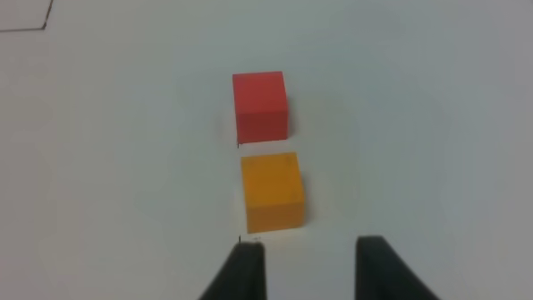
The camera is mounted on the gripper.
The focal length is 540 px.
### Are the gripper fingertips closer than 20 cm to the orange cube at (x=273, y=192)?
No

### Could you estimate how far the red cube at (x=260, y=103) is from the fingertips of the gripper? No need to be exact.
29 cm

